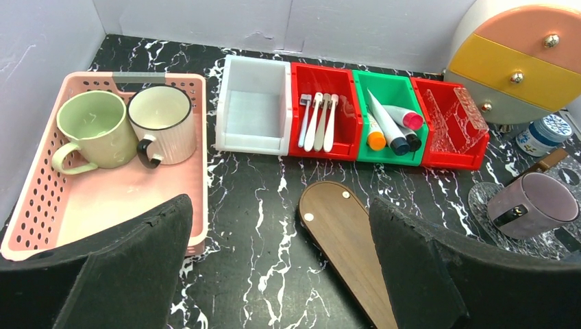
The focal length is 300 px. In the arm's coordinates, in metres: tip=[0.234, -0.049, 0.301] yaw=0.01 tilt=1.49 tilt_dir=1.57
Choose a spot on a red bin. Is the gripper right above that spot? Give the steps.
Red bin: at (346, 145)
Going straight down, the gripper lands at: (248, 308)
Offset right in the image ≈ 0.146 m
Offset up in the image ≈ 0.253 m
Image right, in the arm's axes = (cos(yaw), sin(yaw)) = (cos(0.01), sin(0.01)) = (1.000, 0.010)
Image up, in the arm's axes = (-sin(yaw), cos(yaw)) = (-0.010, 1.000)
Move = offset right × image right + offset up × image up = 0.146 × (1.000, 0.010) + 0.253 × (-0.010, 1.000) = (0.143, 0.254) m
Target = tip + move = (0.234, -0.049) + (0.143, 0.254) = (0.377, 0.205) m
Distance to move = √(0.143² + 0.254²) = 0.291 m
Lined up (within 0.02 m)? 0.291 ≥ 0.02, so no
